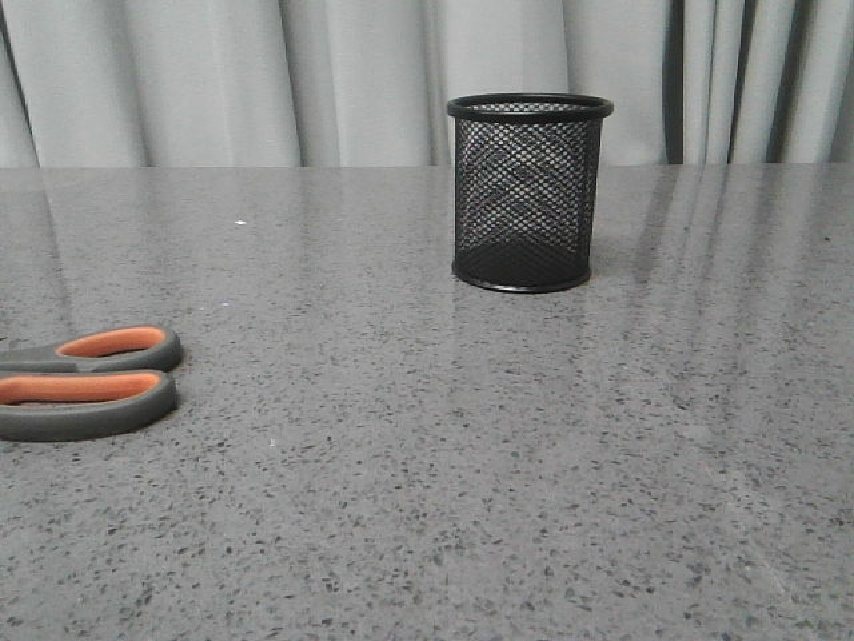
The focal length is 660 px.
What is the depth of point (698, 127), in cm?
67.6
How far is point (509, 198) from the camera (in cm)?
34.0
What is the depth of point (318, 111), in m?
0.700
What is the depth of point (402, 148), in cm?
67.2
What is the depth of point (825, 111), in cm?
66.2
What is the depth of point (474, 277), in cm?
36.9
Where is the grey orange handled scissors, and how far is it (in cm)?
(110, 379), 25.6 cm
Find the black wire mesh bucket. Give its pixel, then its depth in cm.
(525, 179), 33.4 cm
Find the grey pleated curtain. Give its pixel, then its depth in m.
(86, 84), 0.641 m
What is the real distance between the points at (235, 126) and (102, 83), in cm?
13.1
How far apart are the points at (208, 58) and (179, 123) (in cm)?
7.5
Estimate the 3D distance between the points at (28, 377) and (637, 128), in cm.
62.9
